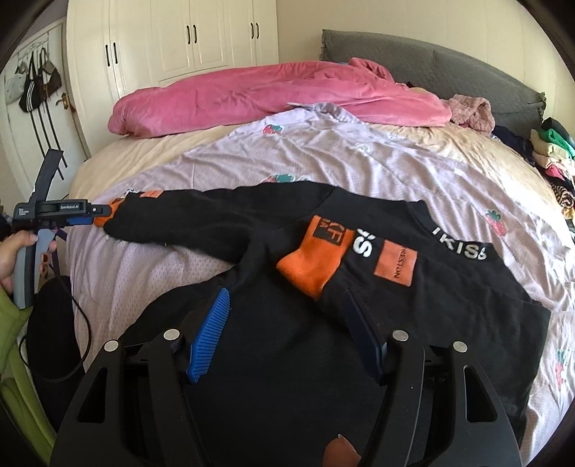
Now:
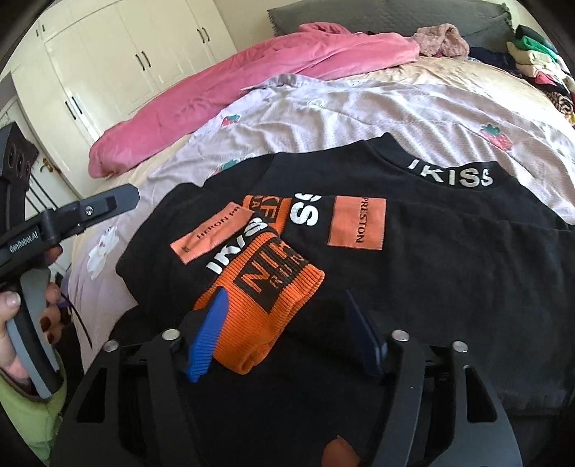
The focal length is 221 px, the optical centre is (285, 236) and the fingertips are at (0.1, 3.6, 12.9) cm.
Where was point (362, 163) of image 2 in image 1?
[402, 219]
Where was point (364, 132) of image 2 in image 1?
[401, 190]
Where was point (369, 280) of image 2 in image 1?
[400, 305]
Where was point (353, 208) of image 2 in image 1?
[395, 252]
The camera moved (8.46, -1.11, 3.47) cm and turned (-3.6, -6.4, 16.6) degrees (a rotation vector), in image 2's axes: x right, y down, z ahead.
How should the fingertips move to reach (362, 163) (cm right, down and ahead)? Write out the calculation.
Same point in image 1: (402, 219)
Lens distortion: too large to triangulate
Estimated depth ~ 19.6 cm
Right of the camera ~ 7.4 cm
Down from the camera ~ -7.0 cm
Offset = (right, down, depth) - fingertips = (7.4, -7.0, 19.6) - (0.1, 3.6, 12.9) = (7.3, -10.6, 6.7) cm
Is that point where the fingertips would close? no
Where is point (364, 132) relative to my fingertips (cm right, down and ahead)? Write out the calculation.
Same point in image 1: (401, 190)
Lens distortion: too large to triangulate
Estimated depth ~ 25.1 cm
Right of the camera ~ 10.2 cm
Down from the camera ~ -13.5 cm
Offset = (right, down, depth) - fingertips = (10.2, -13.5, 25.1) - (0.1, 3.6, 12.9) = (10.1, -17.1, 12.2) cm
Is that point where the fingertips would close? no
